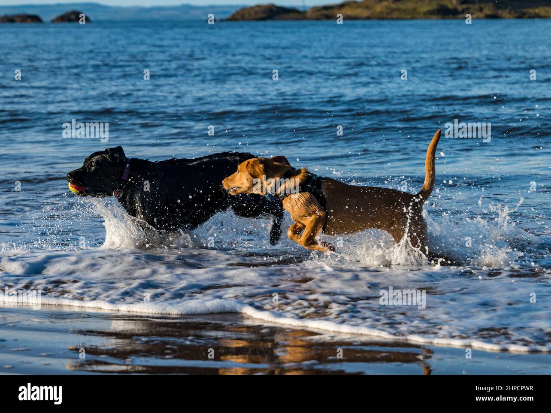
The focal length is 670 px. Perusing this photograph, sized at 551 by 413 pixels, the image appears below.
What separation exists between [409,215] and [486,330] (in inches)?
62.3

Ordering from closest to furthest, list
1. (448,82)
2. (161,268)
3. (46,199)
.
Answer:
(161,268)
(46,199)
(448,82)

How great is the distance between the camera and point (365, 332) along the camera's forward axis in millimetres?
4816

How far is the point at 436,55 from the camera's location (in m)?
31.3

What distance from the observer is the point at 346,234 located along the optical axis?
6.49 meters

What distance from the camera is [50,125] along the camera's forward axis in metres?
16.1

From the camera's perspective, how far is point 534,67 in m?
23.2

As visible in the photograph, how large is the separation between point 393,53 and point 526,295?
95.4ft

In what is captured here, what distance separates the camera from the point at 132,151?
1285cm

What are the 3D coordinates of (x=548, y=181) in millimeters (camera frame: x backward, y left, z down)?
(-9623, -3903, -362)

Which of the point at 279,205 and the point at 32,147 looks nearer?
the point at 279,205

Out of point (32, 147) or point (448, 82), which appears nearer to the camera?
point (32, 147)

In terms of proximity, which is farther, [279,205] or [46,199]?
[46,199]

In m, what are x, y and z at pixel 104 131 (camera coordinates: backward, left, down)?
(-15.51, 3.94, -1.74)

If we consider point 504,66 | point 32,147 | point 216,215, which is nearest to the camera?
point 216,215

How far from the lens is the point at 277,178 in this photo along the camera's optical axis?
638 centimetres

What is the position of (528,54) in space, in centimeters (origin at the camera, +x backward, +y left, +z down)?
(-2973, -1115, -673)

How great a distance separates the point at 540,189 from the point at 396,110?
6.86 m

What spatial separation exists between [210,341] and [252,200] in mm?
2522

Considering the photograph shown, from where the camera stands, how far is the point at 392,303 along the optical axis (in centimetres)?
550

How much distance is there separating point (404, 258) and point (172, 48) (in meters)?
40.5

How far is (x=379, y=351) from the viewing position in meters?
4.44
